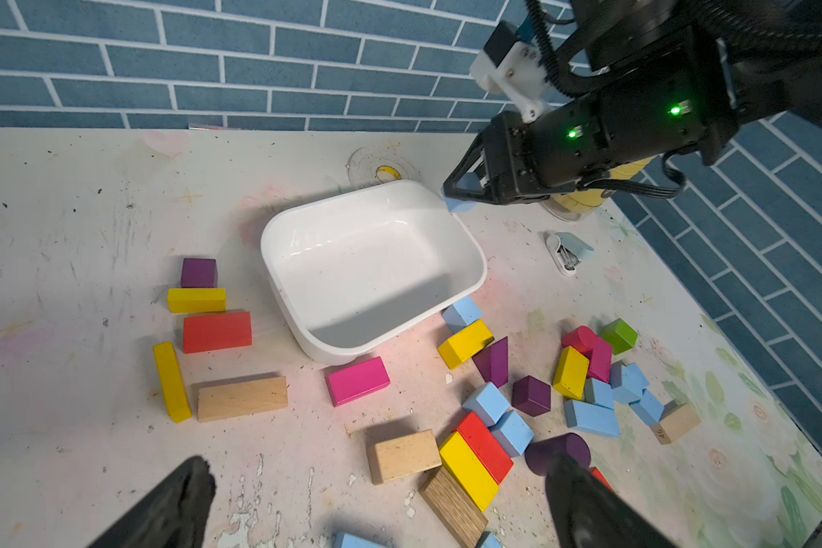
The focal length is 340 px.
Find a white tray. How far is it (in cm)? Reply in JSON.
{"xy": [372, 257], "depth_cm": 44.0}
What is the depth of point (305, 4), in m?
0.416
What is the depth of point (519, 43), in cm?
26.9
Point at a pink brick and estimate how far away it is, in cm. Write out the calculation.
Pixel: (352, 383)
Edge pixels: (329, 391), (385, 370)
Apparent size = sqrt((385 - 329)**2 + (391 - 370)**2) = 60 px
Physical size ~ 6.0 cm
Distance = focal length * physical size / apparent size = 340 * 6.0 / 60 = 34.0 cm
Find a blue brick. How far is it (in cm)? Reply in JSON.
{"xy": [52, 15], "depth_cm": 34.5}
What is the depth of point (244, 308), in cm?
36.1
